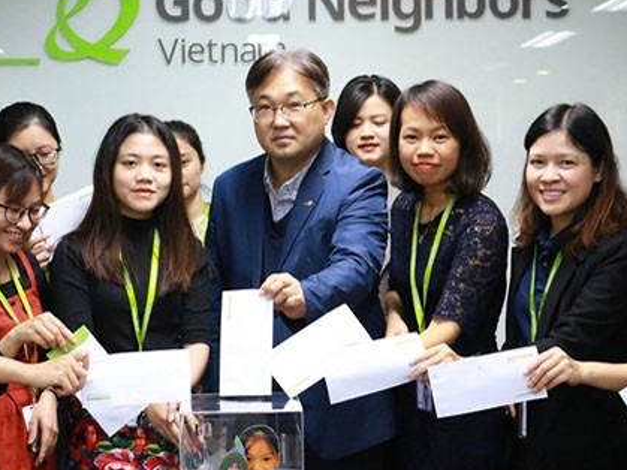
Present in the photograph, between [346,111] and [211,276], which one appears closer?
[211,276]

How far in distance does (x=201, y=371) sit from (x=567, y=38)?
310 cm

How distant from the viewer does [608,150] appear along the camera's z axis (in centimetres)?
287

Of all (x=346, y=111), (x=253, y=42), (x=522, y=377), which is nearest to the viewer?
(x=522, y=377)

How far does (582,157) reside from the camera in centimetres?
282

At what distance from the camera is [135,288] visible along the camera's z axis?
2.88m

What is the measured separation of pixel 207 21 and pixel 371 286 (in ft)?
8.45

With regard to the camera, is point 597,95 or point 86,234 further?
point 597,95

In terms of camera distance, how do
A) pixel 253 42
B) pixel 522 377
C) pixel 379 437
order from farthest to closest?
pixel 253 42, pixel 379 437, pixel 522 377

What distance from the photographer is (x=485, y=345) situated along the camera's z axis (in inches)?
119

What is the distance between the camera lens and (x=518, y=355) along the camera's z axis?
2.54 m

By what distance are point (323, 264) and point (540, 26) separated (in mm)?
2708

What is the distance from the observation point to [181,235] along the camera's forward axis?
296 centimetres

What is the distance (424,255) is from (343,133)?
1099 mm

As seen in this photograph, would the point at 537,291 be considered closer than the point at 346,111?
Yes

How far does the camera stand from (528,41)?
5.23m

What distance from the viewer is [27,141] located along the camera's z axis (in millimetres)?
3739

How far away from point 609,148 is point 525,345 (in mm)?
563

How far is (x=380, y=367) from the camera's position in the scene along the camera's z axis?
103 inches

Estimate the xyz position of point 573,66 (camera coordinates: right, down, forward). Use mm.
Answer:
(1256, -812, 5245)

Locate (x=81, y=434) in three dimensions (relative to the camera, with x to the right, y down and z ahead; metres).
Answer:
(-0.62, 0.53, 2.84)

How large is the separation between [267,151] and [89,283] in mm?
634

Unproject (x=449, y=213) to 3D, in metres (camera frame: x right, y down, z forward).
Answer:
(0.38, -0.06, 2.99)
